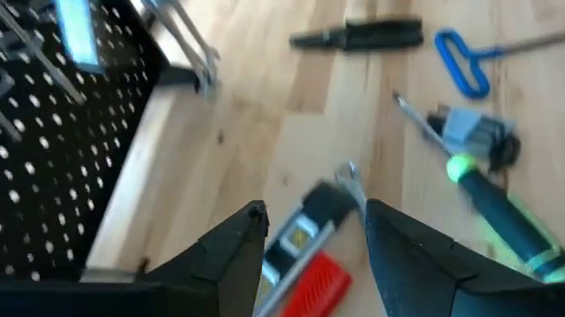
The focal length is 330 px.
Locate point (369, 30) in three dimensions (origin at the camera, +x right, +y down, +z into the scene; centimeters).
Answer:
(10.7, -15.8, 40.6)

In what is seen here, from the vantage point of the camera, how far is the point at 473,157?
0.30 metres

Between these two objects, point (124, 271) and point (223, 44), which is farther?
point (223, 44)

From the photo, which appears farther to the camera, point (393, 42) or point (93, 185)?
point (393, 42)

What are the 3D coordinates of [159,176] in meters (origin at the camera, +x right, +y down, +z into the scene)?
(-0.139, 0.021, 0.380)

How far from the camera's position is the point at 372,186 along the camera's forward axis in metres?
0.31

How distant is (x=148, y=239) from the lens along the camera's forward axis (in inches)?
13.37

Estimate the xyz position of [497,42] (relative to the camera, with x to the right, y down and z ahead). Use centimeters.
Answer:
(23.6, -12.7, 35.6)

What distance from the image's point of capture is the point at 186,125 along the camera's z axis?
0.41 meters

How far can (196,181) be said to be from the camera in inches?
14.31

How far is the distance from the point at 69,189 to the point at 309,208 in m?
0.22

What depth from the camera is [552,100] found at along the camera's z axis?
305 mm

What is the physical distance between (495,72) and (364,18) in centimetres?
17.4

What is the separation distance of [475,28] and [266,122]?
0.864 ft

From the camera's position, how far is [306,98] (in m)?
0.38

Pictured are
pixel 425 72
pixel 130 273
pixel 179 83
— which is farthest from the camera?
pixel 179 83

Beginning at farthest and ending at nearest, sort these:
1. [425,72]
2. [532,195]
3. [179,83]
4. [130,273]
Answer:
[179,83] → [425,72] → [130,273] → [532,195]

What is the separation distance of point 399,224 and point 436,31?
14.87 inches

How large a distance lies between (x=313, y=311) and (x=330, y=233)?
0.06m

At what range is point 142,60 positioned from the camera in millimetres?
422

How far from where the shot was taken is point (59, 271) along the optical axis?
0.29 m
